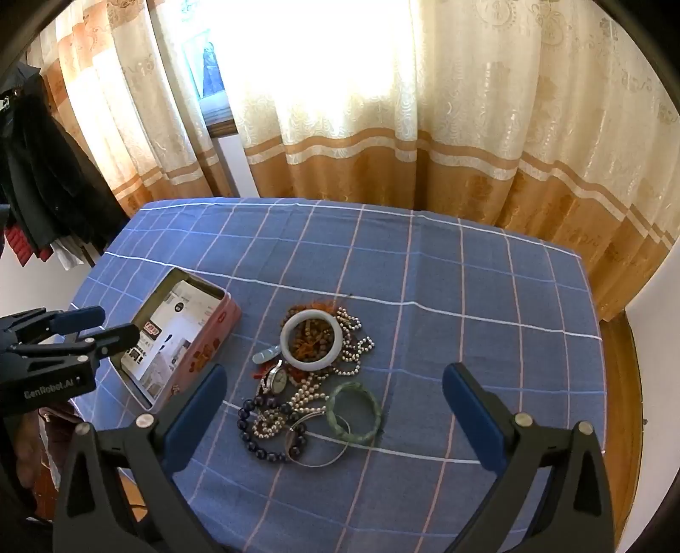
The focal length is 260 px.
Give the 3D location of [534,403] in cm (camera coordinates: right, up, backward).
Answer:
(25.1, -14.2, -22.8)

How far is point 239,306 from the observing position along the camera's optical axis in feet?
1.189

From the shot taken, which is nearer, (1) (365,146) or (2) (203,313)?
(2) (203,313)

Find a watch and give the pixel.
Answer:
(279, 380)

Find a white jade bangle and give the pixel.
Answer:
(311, 338)

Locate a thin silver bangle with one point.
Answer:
(317, 460)

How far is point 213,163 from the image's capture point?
2.815 ft

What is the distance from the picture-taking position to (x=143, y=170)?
856 millimetres

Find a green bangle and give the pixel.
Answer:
(355,413)

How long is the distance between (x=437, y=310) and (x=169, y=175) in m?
1.032

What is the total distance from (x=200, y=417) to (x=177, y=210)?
2.148ft

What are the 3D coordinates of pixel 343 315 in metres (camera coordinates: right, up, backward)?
(0.014, -0.033, -0.335)

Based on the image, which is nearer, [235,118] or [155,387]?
[155,387]

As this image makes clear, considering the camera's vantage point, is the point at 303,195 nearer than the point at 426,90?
No

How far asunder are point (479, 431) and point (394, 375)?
222mm

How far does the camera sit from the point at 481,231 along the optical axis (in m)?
0.398

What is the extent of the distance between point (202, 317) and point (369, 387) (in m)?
0.267

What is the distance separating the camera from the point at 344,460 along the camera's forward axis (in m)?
0.236

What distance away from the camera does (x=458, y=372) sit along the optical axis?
9.1 cm

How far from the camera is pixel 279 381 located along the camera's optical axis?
0.945 ft

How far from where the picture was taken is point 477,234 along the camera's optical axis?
395 mm
